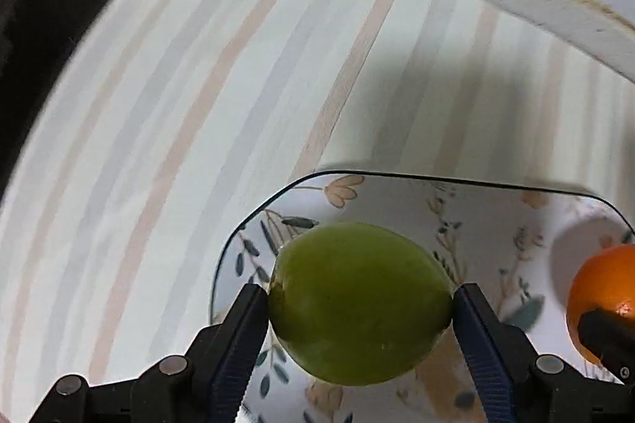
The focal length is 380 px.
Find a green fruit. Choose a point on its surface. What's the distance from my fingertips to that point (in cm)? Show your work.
Where the fingertips would meet: at (357, 289), depth ≈ 13.1 cm
Green fruit: at (361, 304), depth ≈ 9.7 cm
Forward = object depth − fingertip depth = 9.7 − 13.1 = -3.4 cm
Right of the fingertips ≈ 0.1 cm
Down from the fingertips ≈ -0.5 cm
Distance = √(forward² + right² + down²) = √((-3.4)² + 0.1² + (-0.5)²) = 3.4 cm
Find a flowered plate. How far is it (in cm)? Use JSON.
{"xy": [522, 243], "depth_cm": 21.0}
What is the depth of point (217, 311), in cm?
17.4
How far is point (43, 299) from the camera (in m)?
0.188
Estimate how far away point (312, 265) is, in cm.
10.3
